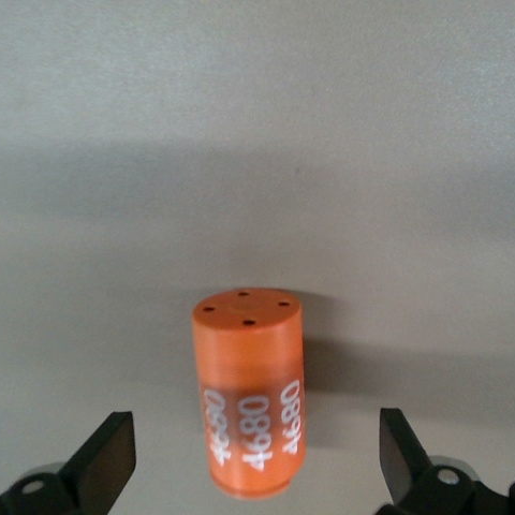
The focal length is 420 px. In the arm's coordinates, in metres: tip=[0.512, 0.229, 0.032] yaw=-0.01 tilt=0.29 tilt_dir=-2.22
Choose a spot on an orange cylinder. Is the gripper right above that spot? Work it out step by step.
Orange cylinder: pixel (251, 402)
Where the gripper would land: (259, 419)
Offset right in the image ≈ -0.002 m
Offset up in the image ≈ 0.010 m
Image right, in the arm's axes = (cos(yaw), sin(yaw)) = (cos(-0.01), sin(-0.01)) = (1.000, -0.010)
Image up, in the arm's axes = (-sin(yaw), cos(yaw)) = (0.010, 1.000)
Move = offset right × image right + offset up × image up = -0.002 × (1.000, -0.010) + 0.010 × (0.010, 1.000) = (-0.002, 0.010) m
Goal = tip + move = (0.512, 0.229) + (-0.002, 0.010) = (0.510, 0.239) m
Length of the move = √((-0.002)² + 0.010²) = 0.010 m
Lined up (within 0.02 m)? 0.010 < 0.02, so yes
